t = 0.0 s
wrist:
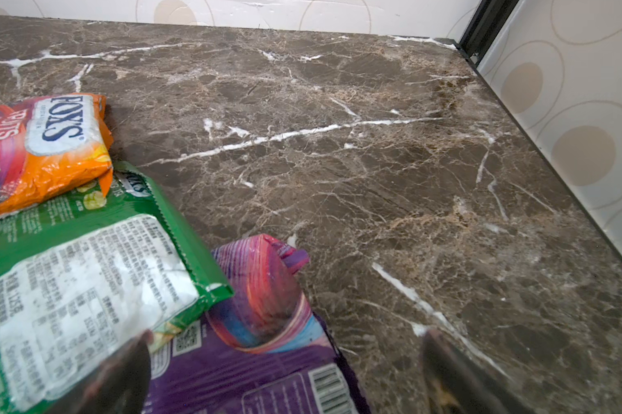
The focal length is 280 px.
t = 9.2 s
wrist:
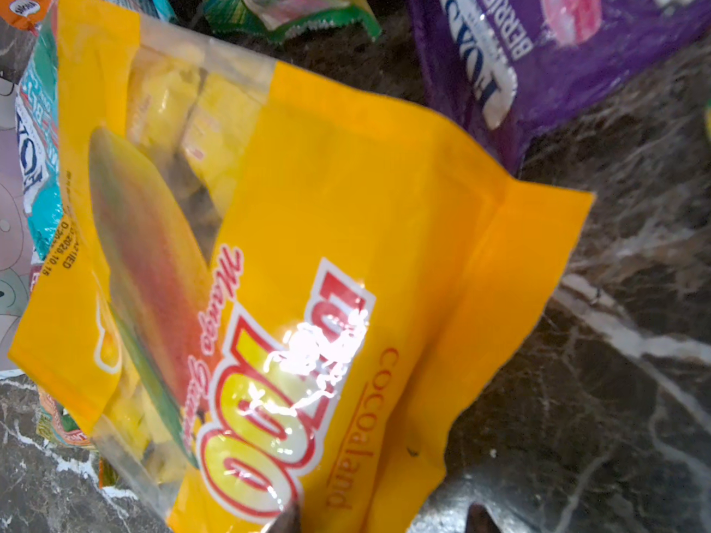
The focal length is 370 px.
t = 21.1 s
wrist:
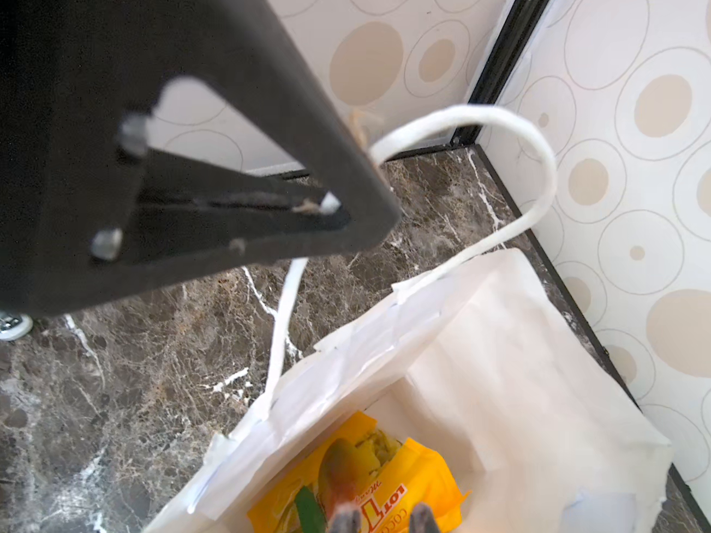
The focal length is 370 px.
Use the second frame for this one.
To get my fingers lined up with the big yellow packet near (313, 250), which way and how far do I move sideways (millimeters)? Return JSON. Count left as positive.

{"left_mm": 13}

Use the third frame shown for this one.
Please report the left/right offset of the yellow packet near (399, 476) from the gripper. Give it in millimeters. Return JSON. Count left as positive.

{"left_mm": -14}

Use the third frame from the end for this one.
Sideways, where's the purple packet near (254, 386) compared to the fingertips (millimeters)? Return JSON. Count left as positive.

{"left_mm": 11}

